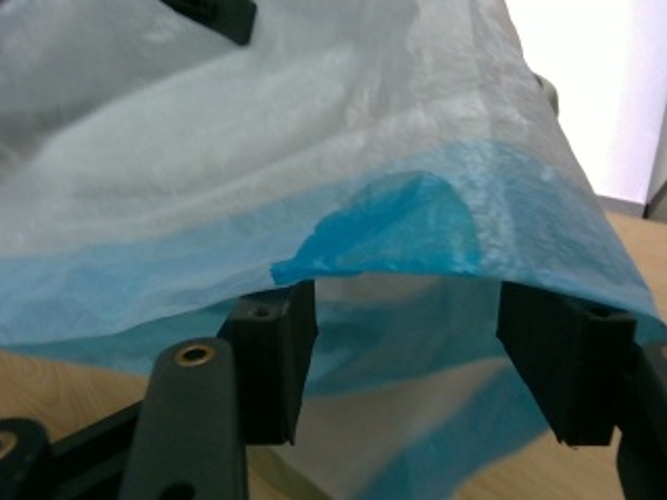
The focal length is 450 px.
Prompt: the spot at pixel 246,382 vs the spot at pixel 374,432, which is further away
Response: spot at pixel 374,432

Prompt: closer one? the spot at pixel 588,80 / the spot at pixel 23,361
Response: spot at pixel 23,361

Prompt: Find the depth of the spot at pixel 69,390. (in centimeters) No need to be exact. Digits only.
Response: 36

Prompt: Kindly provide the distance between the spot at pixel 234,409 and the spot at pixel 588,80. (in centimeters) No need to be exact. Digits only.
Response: 183

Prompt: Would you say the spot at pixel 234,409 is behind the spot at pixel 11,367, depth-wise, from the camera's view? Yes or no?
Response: No

